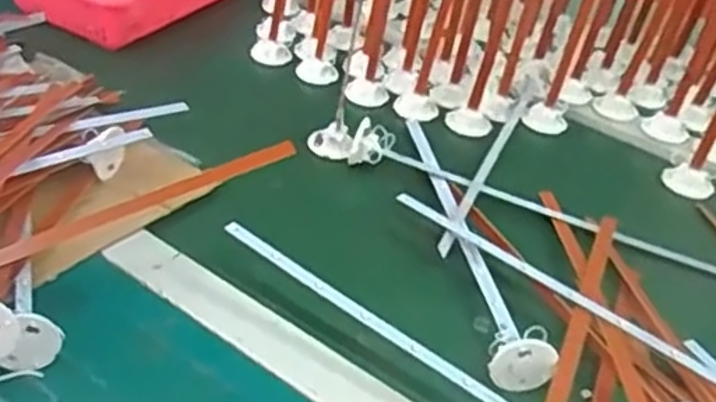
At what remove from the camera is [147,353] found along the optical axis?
0.489 meters

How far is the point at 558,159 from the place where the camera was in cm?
75.8

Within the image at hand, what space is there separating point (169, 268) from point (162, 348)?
0.069m

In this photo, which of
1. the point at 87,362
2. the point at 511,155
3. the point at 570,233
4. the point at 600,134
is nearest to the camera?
the point at 87,362

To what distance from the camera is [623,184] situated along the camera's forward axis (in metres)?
0.752

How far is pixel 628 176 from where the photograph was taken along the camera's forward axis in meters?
0.766

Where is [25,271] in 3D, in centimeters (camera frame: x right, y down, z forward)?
(-20.1, 4.3, 49.7)

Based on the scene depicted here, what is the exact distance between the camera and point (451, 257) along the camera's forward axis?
596 mm

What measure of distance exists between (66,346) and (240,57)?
419mm

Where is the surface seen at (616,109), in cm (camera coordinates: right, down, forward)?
(23.4, -8.4, 82.4)

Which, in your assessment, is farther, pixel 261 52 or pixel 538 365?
pixel 261 52

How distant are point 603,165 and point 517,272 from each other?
22.6cm

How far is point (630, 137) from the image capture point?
80.6 centimetres

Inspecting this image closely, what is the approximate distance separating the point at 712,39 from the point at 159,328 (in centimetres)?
56.8

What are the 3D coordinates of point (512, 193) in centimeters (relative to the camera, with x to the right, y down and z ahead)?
(11.8, -0.6, 68.6)

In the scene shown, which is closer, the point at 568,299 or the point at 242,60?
the point at 568,299

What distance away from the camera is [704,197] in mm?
742

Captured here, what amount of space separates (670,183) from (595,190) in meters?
0.070

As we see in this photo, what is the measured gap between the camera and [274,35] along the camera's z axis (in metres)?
0.833

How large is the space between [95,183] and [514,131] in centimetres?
36.7

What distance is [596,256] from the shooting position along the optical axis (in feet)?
2.025

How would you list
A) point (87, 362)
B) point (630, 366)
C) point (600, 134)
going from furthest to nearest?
point (600, 134) > point (630, 366) > point (87, 362)

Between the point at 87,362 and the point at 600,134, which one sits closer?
the point at 87,362
